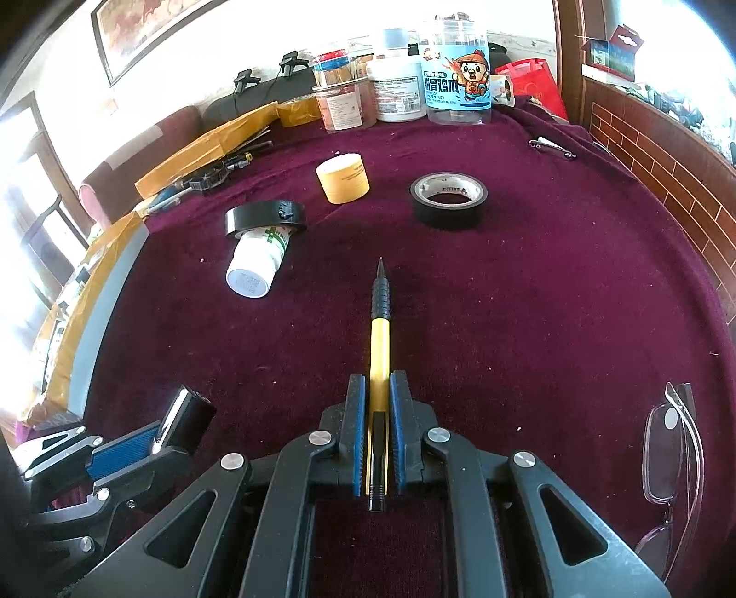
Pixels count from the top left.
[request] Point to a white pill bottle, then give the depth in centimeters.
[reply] (255, 262), 16.4cm
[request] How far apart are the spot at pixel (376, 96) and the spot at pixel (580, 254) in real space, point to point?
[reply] 36.8cm or so.
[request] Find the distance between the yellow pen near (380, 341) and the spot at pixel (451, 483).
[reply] Estimated: 8.1cm.
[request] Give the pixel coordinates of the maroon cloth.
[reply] (551, 299)
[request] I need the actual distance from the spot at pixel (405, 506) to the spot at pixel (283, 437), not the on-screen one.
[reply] About 6.6cm.
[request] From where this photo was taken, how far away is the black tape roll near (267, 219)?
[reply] The depth is 17.2cm.
